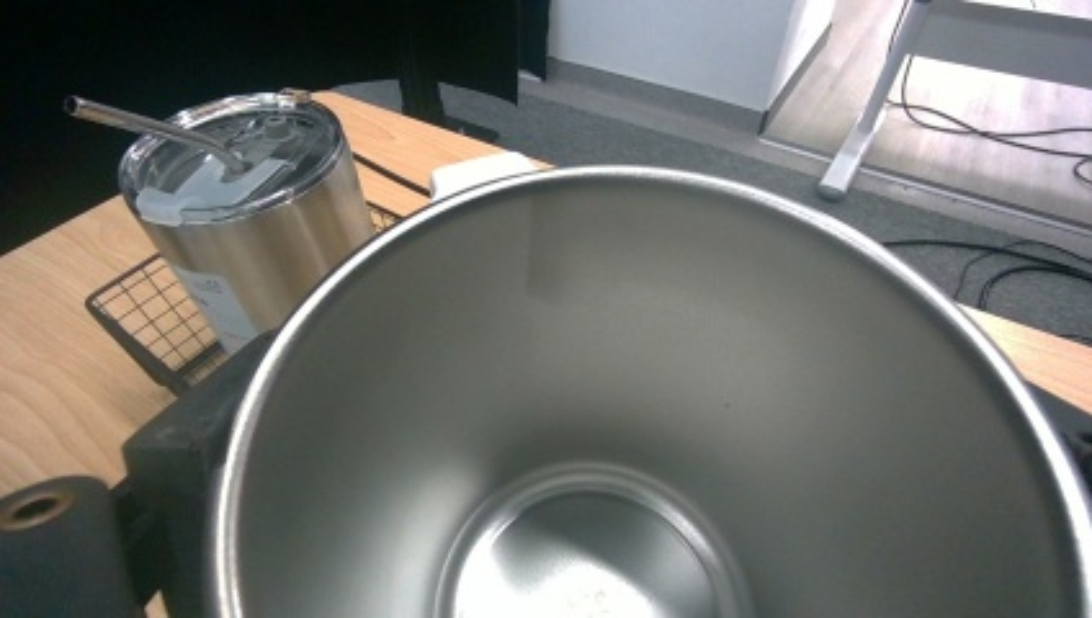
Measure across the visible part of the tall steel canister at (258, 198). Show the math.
Physical size ~ 8.2 cm
Edges: (168, 259), (345, 141)
Size in pixels = sqrt((345 - 168)**2 + (259 - 141)**2) = 213 px
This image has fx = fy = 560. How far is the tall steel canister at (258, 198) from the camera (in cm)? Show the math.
Distance = focal length * physical size / size in pixels = 560 * 8.2 / 213 = 21.6 cm
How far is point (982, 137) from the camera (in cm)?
173.4
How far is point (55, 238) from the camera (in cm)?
45.5
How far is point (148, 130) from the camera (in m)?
0.19
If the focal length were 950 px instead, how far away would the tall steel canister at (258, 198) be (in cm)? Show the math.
Distance = focal length * physical size / size in pixels = 950 * 8.2 / 213 = 36.6 cm
